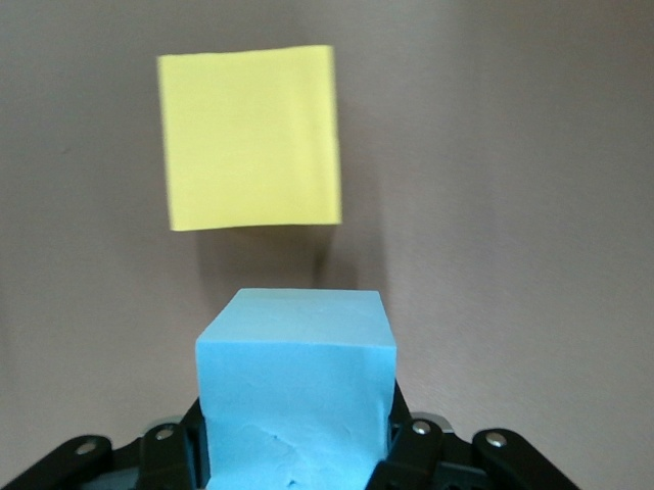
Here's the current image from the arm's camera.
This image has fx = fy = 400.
Planning a pinch grasp on the yellow block @ (x=250, y=135): how wide is it?
a: 6 cm
b: 2 cm
c: 3 cm
d: 1 cm
a
